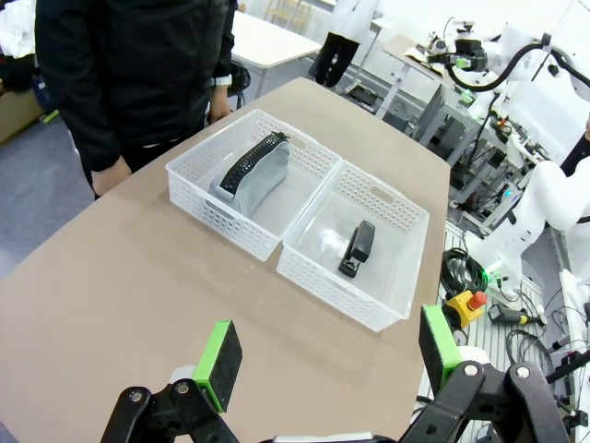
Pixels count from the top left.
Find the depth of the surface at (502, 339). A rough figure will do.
~0.78 metres
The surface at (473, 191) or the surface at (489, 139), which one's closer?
the surface at (489, 139)
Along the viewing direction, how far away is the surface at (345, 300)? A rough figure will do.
~0.49 metres
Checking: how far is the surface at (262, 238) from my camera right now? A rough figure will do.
~0.48 metres
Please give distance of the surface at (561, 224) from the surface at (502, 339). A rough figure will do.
~0.36 metres
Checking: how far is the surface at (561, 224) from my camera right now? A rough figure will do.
~0.65 metres
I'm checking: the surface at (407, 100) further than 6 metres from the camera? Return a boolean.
false
